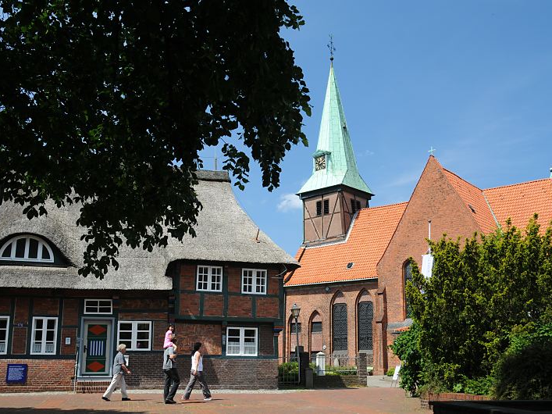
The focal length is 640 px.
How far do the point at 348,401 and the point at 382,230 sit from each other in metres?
30.1

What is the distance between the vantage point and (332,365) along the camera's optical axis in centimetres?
4403

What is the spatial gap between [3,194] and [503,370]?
10.6 m

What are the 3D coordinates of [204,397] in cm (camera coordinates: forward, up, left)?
(1888, -561, 212)

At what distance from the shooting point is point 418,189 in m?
38.5

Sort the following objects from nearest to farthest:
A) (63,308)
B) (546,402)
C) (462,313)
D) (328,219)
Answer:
(546,402), (462,313), (63,308), (328,219)

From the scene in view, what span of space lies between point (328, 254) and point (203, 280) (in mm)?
26838

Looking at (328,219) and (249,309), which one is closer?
(249,309)

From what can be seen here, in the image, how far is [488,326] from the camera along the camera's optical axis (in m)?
15.9

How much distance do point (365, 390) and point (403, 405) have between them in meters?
7.35

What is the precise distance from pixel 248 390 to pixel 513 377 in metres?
12.9

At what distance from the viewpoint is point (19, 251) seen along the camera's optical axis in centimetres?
2269

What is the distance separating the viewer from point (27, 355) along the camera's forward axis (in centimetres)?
2208

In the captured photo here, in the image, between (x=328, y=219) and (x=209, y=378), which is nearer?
(x=209, y=378)

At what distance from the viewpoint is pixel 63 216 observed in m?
24.7

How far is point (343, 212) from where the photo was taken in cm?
5182

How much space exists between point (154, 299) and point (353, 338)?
76.8ft

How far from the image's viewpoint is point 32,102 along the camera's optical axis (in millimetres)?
9741

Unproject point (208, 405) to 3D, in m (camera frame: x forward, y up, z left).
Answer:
(16.71, -5.16, 1.75)

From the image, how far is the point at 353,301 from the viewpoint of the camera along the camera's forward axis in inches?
1762

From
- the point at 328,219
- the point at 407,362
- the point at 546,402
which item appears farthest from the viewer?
the point at 328,219

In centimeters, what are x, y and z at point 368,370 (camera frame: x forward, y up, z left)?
(3960, -1010, -574)

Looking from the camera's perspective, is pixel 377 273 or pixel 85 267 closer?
pixel 85 267
